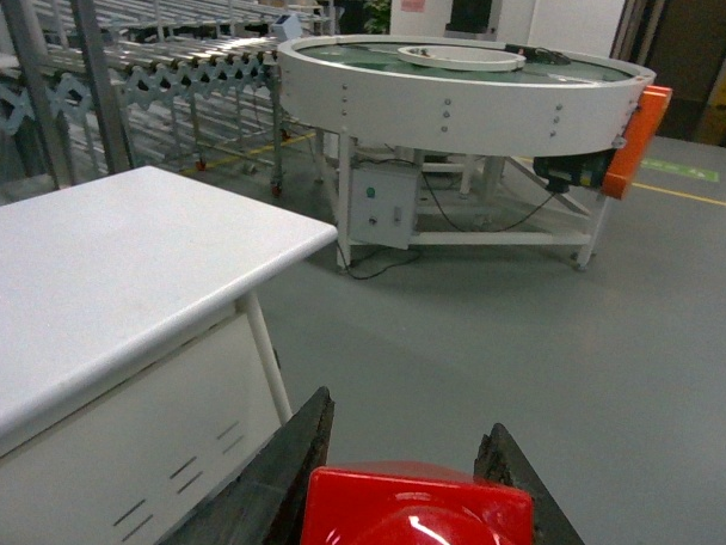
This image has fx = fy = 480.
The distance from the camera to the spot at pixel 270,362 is 856 millimetres.
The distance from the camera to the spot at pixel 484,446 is 91 millimetres.
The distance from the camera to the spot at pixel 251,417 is 841 millimetres.
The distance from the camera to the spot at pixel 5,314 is 540 millimetres.
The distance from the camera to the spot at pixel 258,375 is 846 millimetres.
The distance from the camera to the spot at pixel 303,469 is 71 millimetres.
